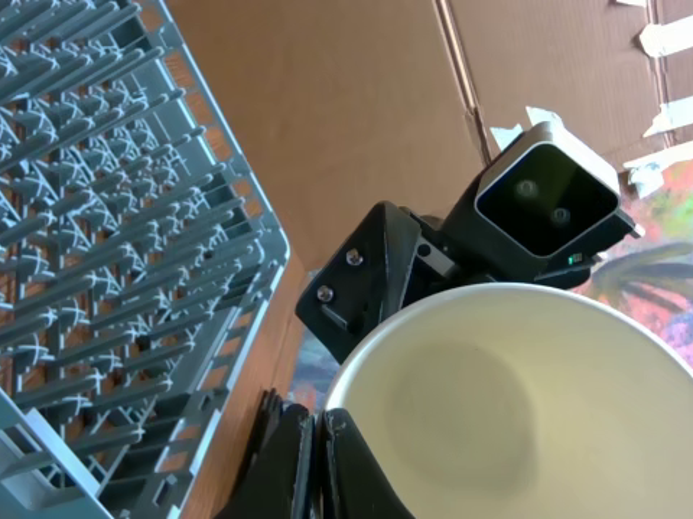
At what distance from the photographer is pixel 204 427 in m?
0.393

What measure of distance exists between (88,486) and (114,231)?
11.22 inches

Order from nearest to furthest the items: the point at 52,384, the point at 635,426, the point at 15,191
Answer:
the point at 635,426
the point at 52,384
the point at 15,191

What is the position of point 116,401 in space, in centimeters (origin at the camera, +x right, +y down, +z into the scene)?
(-19.7, 12.2, 38.7)

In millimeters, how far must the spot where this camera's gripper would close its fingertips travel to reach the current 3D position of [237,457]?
538

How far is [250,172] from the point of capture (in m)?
0.667

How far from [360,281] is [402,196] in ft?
2.580

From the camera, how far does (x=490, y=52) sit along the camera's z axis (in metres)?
0.840

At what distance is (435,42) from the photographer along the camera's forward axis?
84.0 centimetres

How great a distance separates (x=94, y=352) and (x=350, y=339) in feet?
0.904

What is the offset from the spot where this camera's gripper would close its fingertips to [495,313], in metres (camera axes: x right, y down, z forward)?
(0.047, -0.019, 0.034)

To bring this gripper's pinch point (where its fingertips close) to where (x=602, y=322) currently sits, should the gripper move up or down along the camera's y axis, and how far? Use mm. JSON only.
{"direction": "up", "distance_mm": 18}

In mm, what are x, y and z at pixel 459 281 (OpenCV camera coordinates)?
(50, 10, 212)

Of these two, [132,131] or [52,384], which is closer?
[52,384]

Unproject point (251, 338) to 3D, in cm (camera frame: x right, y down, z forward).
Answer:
(-10.5, 8.6, 51.1)

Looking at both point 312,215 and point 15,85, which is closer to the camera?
point 15,85

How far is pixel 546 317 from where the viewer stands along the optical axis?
126 millimetres

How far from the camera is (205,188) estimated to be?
0.661 metres

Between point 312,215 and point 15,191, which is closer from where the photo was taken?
point 15,191

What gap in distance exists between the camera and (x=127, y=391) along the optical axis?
15.21 inches

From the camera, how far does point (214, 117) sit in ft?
2.069

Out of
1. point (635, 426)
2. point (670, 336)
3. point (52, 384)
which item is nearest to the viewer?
point (635, 426)

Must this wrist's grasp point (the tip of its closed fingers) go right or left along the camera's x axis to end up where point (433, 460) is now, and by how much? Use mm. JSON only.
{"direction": "right", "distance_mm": 33}

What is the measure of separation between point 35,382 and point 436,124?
77.5 centimetres

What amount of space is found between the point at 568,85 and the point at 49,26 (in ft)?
2.637

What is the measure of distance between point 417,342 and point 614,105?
0.909 m

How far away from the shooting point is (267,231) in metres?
0.706
